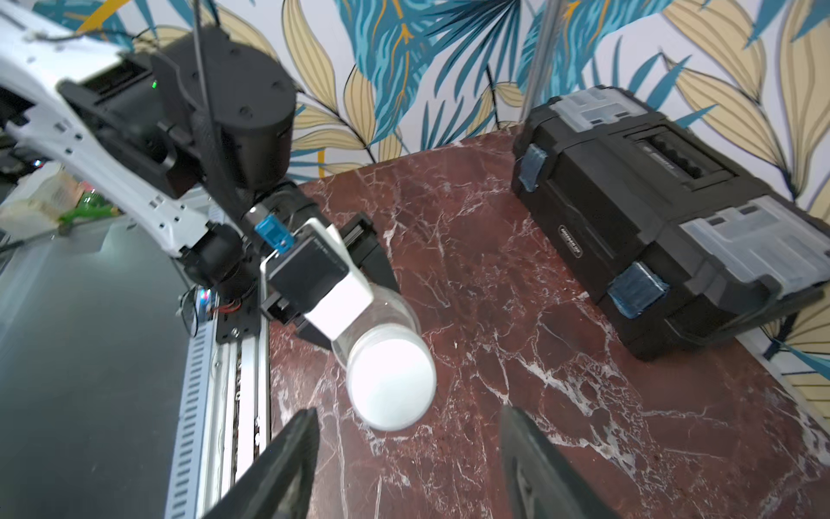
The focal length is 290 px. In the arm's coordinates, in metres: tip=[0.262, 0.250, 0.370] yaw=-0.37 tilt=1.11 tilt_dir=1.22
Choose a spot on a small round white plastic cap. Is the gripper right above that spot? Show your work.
Small round white plastic cap: pixel (390, 366)
Spot straight below the gripper: (415, 473)
Error right in the image ~ -0.008 m
Error up in the image ~ 0.021 m
Image right, in the arm's axes = (cos(yaw), sin(yaw)) = (cos(-0.37), sin(-0.37)) = (0.932, -0.362)
Image up, in the arm's axes = (-sin(yaw), cos(yaw)) = (0.362, 0.932)
Move = error right * image right + error up * image up = -0.008 * (0.932, -0.362) + 0.021 * (0.362, 0.932) = (0.000, 0.022) m
Target = tip + move = (0.262, 0.250) + (0.000, 0.022) = (0.262, 0.272) m
Distance to move = sqrt(0.000**2 + 0.022**2) = 0.022 m
Lined up (within 0.02 m)? 0.022 >= 0.02, so no
